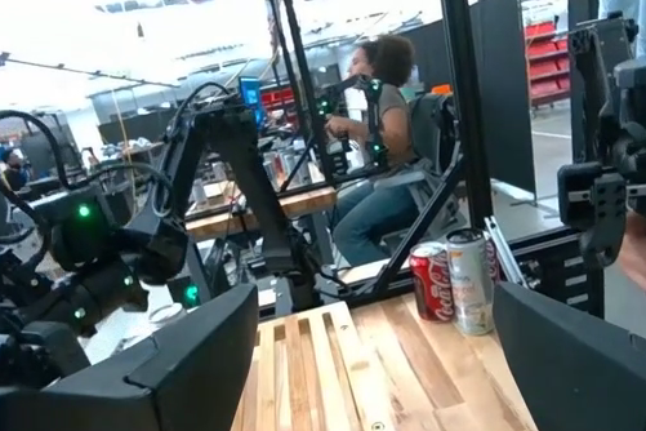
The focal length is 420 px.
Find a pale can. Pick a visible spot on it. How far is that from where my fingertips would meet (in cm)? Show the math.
Where the fingertips would meet: pixel (380, 303), depth: about 11.0 cm
Pale can: pixel (469, 261), depth: about 60.6 cm
Ahead = object depth - fingertip depth = 60.6 - 11.0 = 49.6 cm
Right of the fingertips: about 17.6 cm
Down from the fingertips: about 2.5 cm
Total distance = sqrt(ahead^2 + right^2 + down^2) = sqrt(49.6^2 + 17.6^2 + 2.5^2) = 52.7 cm
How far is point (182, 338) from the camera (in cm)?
7.3
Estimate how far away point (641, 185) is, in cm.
34.5
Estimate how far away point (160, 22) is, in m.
4.468
